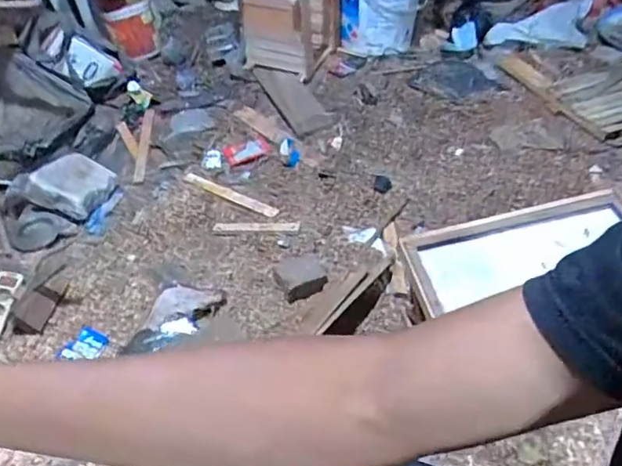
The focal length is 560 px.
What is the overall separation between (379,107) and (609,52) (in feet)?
2.82

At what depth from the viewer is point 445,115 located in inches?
66.28

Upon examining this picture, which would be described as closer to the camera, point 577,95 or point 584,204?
point 584,204

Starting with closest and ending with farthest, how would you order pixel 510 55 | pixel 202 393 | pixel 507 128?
1. pixel 202 393
2. pixel 507 128
3. pixel 510 55

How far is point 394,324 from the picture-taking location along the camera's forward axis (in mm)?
1143

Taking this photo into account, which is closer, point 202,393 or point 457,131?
point 202,393

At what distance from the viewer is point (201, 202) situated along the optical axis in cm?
152.1

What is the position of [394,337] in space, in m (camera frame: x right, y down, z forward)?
(0.048, 0.061, 0.329)

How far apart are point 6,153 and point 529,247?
5.026ft

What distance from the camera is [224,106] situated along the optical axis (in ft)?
6.22

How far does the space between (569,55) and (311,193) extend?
3.519ft

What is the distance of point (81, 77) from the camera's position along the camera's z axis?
186.7cm

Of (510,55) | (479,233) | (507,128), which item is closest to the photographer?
(479,233)

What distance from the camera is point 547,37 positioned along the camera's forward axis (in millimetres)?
1901

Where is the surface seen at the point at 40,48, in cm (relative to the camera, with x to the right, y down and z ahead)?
(-88.6, -60.3, 183.5)

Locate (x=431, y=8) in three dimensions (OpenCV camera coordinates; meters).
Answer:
(0.433, -0.814, 2.046)

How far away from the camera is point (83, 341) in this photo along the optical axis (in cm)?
119.7

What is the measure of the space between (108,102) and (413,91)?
1006mm

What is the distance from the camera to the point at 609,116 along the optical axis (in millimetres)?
1582

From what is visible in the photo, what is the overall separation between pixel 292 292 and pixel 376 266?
193 millimetres

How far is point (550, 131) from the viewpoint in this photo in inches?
61.90

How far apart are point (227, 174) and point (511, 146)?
794 millimetres

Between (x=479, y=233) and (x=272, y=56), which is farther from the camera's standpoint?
(x=272, y=56)
